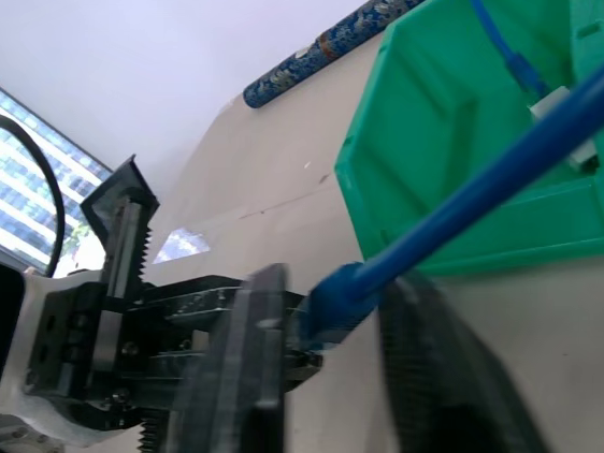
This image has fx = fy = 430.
[request] what is distance of the surface at x=20, y=330 to the camera
Measure in millimetres.
[reply] approx. 142 mm
[request] Say whether the surface at x=586, y=41 is located less than 300 mm from the camera that shot this. Answer yes or no.
[reply] yes
[request] the depth at the surface at x=583, y=405, in millimetres?
[reply] approx. 146 mm
[request] What depth would a depth sensor at the camera report for the surface at x=154, y=420, in millimetres?
[reply] approx. 145 mm
[request] How far into the scene is the surface at x=240, y=204, counting from the camera, in millimetres?
[reply] approx. 481 mm
